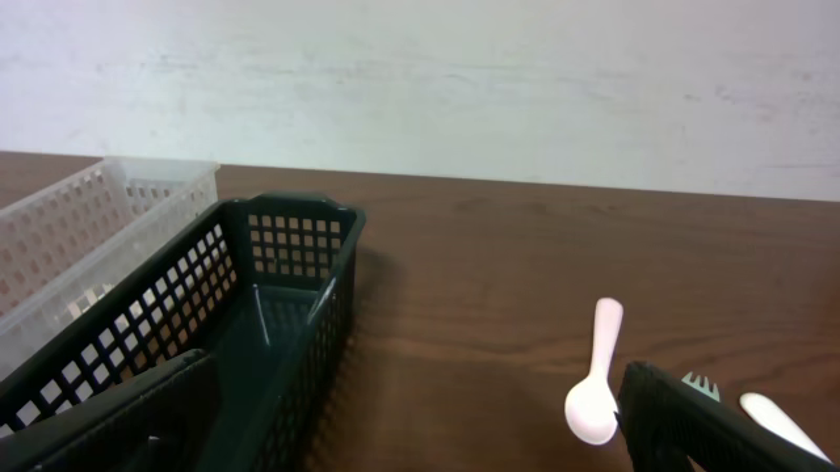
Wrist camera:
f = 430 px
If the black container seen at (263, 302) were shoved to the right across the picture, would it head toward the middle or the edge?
The middle.
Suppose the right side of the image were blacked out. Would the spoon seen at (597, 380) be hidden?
Yes.
